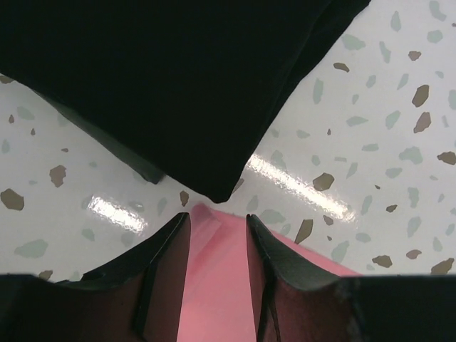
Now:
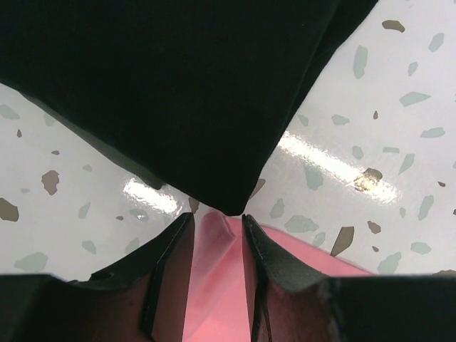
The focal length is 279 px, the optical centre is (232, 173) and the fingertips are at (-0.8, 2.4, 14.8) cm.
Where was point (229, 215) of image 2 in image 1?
[215, 203]
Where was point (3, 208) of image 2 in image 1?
[9, 198]
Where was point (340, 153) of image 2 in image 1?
[303, 160]
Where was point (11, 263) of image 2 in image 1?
[12, 250]
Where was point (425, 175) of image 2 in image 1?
[365, 180]
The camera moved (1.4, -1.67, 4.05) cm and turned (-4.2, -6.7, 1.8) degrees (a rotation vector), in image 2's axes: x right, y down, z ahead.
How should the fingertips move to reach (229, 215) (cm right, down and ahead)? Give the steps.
Same point in image 1: (215, 203)
Lens distortion: small
Corrected for the turn = (215, 203) rotated by (4.2, 6.7, -1.8) degrees = (248, 182)
Parallax in y = 182 - 215 = -33 px
Pixels from centre = 182 - 173 = 9 px
Depth = (focal length * move down - pixels from centre * move ahead) / parallax = (279 * (-1.67) - 9 * 4.05) / (-33) = (-465.93 - 36.45) / (-33) = -502.38 / (-33) = 15.2 cm
Right of the camera = (x - centre x) * depth / focal length = (229 - 232) * 15.2 / 279 = -0.2 cm
Down from the camera = (y - centre y) * depth / focal length = (215 - 173) * 15.2 / 279 = 2.3 cm
From the fingertips = (right, down, depth) - fingertips = (-0.2, 2.3, 15.2) - (-0.8, 2.4, 14.8) = (0.6, -0.1, 0.4) cm
Between the fingers? yes
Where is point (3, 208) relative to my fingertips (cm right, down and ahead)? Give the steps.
Same point in image 1: (9, 198)
Lens distortion: small
Corrected for the turn = (9, 198) rotated by (4.2, 6.7, -1.8) degrees = (59, 182)
Parallax in x = 59 - 3 = 56 px
Pixels from centre = 59 - 232 = -173 px
Depth = (focal length * move right - pixels from centre * move ahead) / parallax = (279 * 1.4 - (-173) * 4.05) / 56 = (390.6 - (-700.65)) / 56 = 1091.25 / 56 = 19.5 cm
Right of the camera ~ -16.3 cm
Down from the camera ~ 2.5 cm
From the fingertips = (right, down, depth) - fingertips = (-16.3, 2.5, 19.5) - (-0.8, 2.4, 14.8) = (-15.5, 0.1, 4.7) cm
Between the fingers? no
